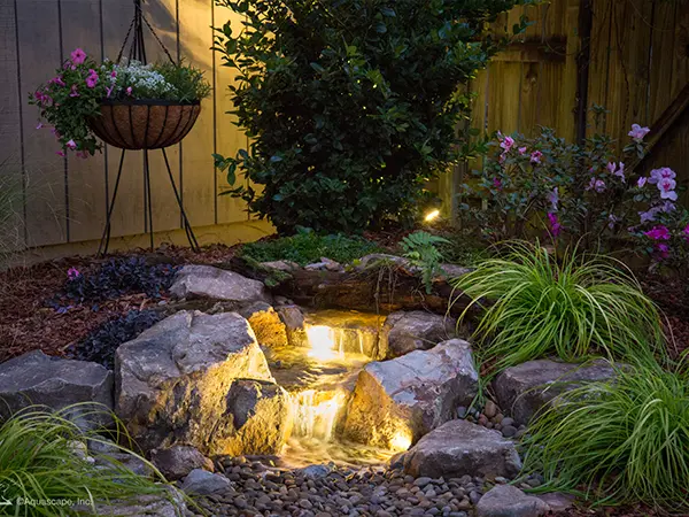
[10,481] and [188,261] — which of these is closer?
[10,481]

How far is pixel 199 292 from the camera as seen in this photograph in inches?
175

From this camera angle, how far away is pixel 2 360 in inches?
150

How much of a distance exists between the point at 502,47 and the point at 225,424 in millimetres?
3266

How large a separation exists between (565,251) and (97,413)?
2633 mm

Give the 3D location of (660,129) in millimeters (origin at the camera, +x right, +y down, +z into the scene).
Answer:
(2035, -831, 5711)

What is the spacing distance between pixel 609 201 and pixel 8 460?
3406 millimetres

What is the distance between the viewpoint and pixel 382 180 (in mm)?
5836

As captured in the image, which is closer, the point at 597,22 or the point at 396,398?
the point at 396,398

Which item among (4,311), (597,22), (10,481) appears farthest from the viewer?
(597,22)

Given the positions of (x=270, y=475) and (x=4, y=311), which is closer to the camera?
(x=270, y=475)

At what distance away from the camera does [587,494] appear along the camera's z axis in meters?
3.11

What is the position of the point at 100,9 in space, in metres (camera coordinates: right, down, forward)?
(-1.50, -1.53, 5.47)

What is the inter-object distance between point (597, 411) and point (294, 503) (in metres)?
1.21

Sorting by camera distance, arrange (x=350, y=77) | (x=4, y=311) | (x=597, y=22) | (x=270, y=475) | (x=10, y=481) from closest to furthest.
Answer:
1. (x=10, y=481)
2. (x=270, y=475)
3. (x=4, y=311)
4. (x=350, y=77)
5. (x=597, y=22)

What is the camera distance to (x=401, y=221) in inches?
235

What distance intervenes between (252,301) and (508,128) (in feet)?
11.1

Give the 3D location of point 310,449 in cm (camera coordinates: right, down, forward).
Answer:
(-15, 85, 394)

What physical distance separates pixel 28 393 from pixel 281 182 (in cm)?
263

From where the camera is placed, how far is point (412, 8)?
5.58 metres

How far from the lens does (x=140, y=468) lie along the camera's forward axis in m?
3.21

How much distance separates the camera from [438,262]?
4637 mm

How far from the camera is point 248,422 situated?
3.80 metres
